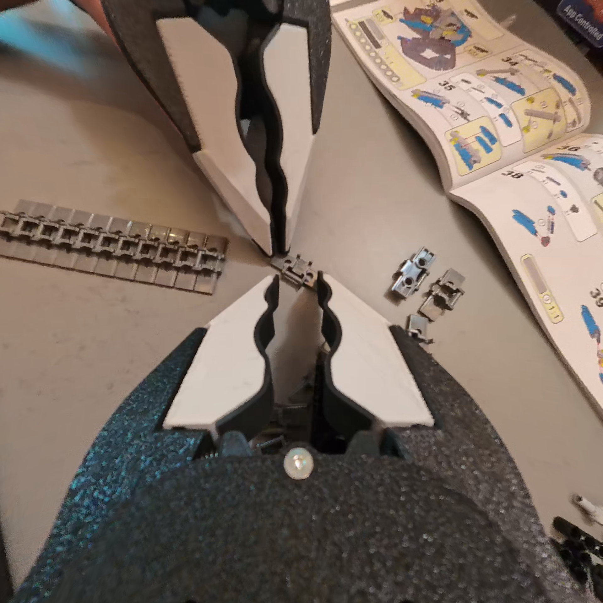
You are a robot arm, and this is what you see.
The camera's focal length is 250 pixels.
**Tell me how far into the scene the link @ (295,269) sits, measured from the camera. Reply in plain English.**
Somewhere near 6.3 in.

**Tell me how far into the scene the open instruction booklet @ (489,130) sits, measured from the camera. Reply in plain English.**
Somewhere near 6.9 in.

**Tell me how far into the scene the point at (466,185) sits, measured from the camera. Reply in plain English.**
Somewhere near 7.1 in.

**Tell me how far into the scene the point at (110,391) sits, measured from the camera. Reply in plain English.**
Somewhere near 5.6 in.

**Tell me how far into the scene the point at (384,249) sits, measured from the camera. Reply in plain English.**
Somewhere near 6.7 in.

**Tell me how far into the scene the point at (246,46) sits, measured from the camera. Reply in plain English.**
Somewhere near 4.7 in.

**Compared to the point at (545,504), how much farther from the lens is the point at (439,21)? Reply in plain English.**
Roughly 2.9 in.

